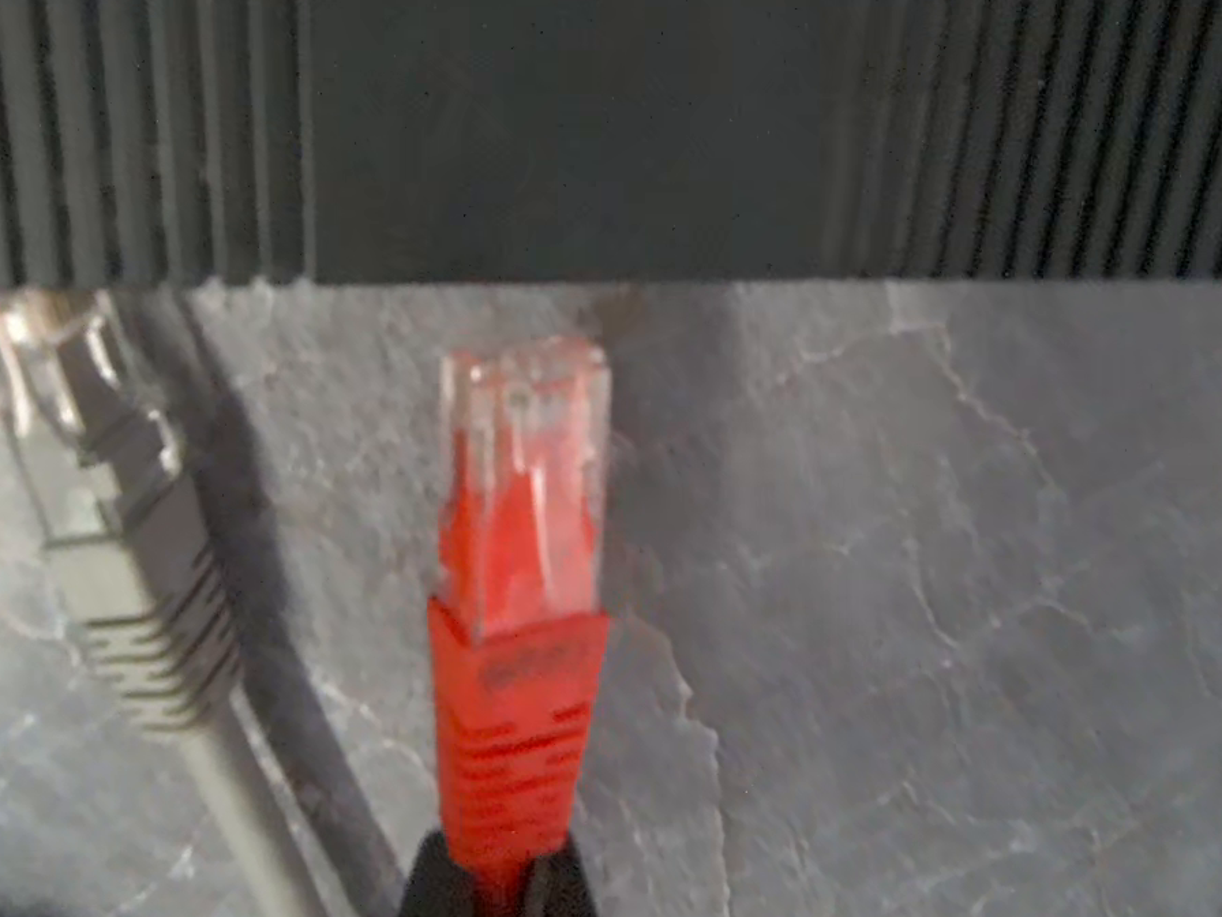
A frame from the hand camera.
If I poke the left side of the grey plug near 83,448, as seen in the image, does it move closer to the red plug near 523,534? yes
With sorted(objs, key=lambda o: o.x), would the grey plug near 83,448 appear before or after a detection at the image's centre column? before
